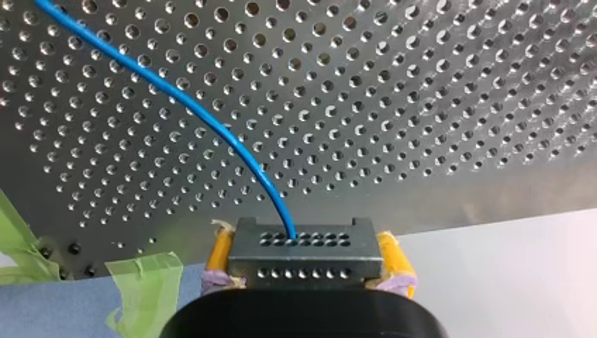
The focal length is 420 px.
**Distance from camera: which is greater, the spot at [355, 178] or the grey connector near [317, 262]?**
the spot at [355, 178]

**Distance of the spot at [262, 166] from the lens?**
34.4 centimeters

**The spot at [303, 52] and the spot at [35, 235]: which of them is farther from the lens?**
the spot at [35, 235]

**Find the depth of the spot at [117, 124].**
32.1 centimeters

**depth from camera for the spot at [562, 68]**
29.6 centimeters

